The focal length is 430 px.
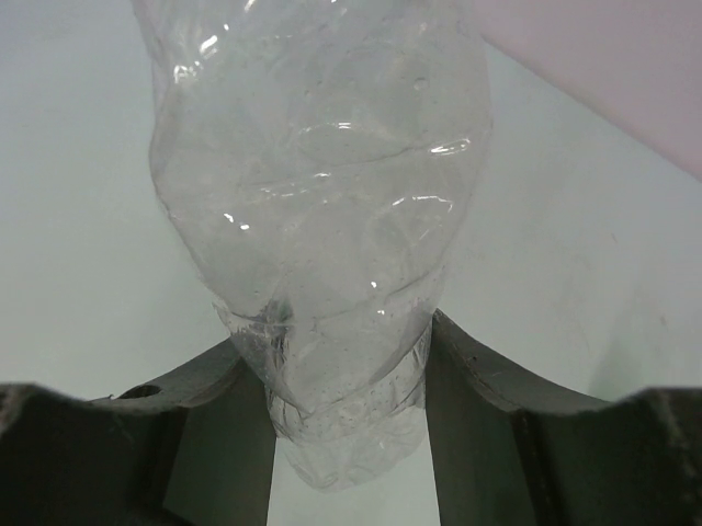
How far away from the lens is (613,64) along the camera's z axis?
52.1cm

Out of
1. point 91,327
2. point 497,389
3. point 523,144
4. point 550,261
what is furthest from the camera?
point 523,144

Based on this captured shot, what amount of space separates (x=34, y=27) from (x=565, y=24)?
595 mm

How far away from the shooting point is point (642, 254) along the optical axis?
0.47 m

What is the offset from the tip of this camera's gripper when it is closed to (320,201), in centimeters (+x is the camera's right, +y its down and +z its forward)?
(-3.4, -8.2, 28.5)

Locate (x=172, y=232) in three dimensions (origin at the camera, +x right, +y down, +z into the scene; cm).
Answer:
(-16.0, -2.9, 37.3)

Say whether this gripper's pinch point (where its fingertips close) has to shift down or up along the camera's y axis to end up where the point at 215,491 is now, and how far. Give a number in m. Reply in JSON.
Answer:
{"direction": "down", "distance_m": 0.022}

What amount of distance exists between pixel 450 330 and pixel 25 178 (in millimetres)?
410

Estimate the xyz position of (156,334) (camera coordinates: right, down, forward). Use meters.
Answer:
(-0.156, 0.054, 0.334)

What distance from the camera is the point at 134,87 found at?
0.43 meters

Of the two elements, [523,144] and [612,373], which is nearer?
[612,373]

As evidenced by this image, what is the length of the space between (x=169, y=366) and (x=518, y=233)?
1.164 feet

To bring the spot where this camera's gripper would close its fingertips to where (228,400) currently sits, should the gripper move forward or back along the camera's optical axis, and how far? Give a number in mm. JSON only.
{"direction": "back", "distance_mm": 71}

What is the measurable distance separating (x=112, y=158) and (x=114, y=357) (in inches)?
7.38

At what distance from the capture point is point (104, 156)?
39.1 centimetres

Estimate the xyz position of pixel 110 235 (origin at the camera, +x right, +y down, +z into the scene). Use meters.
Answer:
(-0.209, -0.026, 0.361)

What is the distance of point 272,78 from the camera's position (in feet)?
1.61

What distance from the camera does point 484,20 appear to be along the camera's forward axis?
0.57m

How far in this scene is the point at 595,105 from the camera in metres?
0.57

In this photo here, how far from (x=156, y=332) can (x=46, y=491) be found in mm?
325

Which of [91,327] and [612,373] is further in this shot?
[612,373]

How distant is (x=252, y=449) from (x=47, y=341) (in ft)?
0.99

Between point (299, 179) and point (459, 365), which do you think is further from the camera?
point (299, 179)

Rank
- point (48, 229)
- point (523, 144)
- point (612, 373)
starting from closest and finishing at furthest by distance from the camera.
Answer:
point (48, 229) → point (612, 373) → point (523, 144)

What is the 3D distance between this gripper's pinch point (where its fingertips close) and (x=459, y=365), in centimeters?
6.2

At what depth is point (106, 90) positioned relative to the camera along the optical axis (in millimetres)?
422

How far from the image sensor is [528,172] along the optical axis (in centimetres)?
49.1
